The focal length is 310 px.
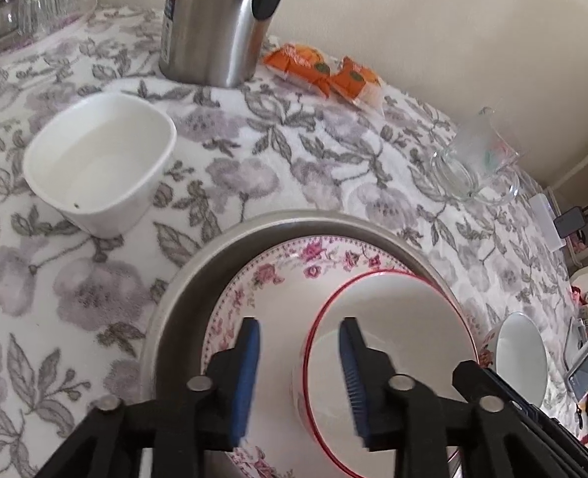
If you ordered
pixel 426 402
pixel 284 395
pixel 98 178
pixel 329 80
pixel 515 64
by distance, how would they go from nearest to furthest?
pixel 426 402, pixel 284 395, pixel 98 178, pixel 329 80, pixel 515 64

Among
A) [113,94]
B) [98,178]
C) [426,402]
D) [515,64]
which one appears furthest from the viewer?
[515,64]

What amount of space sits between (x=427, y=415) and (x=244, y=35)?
352 millimetres

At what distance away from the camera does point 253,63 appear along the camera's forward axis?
1.076 ft

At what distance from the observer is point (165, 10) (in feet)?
0.795

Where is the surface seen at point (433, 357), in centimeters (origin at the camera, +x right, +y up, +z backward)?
(8.8, -7.4, -16.8)

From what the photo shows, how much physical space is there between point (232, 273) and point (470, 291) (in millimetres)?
273

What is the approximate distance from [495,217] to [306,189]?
0.309 metres

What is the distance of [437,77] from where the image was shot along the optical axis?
1.533 feet

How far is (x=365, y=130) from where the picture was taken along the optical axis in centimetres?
34.3

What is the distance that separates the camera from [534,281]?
36.2 cm

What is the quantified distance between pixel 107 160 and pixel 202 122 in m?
0.103

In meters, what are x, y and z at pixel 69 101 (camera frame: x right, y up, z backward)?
(-0.253, 0.158, -0.249)

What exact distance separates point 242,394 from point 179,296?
0.297ft

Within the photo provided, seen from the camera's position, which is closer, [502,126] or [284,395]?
[284,395]

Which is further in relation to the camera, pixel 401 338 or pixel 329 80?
pixel 329 80

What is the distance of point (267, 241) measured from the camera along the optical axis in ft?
0.630

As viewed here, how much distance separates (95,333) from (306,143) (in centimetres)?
26.7

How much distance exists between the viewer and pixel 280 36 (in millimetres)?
455

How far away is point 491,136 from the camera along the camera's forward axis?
289 mm

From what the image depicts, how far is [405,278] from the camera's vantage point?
0.530 feet

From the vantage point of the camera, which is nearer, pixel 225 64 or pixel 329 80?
pixel 225 64

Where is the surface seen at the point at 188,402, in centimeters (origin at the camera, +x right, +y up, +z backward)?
(-2.7, -4.2, -6.8)
